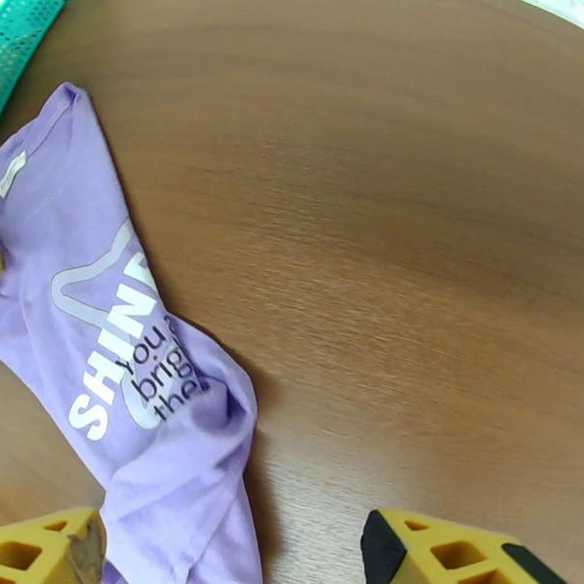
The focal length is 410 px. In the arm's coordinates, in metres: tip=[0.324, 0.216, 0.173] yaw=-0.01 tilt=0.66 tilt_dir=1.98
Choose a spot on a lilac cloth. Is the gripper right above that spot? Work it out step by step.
Lilac cloth: at (153, 404)
Going straight down, the gripper lands at: (329, 426)
Offset right in the picture ≈ -0.114 m
Offset up in the picture ≈ 0.012 m
Picture right, in the arm's axes = (cos(yaw), sin(yaw)) = (cos(-0.01), sin(-0.01)) = (1.000, -0.010)
Picture up, in the arm's axes = (-sin(yaw), cos(yaw)) = (0.010, 1.000)
Move = offset right · picture right + offset up · picture up = -0.114 · (1.000, -0.010) + 0.012 · (0.010, 1.000) = (-0.114, 0.013) m
New position = tip + move = (0.324, 0.216) + (-0.114, 0.013) = (0.210, 0.229) m
Length of the move = √((-0.114)² + 0.013²) = 0.115 m
Lined up (within 0.02 m)? 0.115 ≥ 0.02, so no
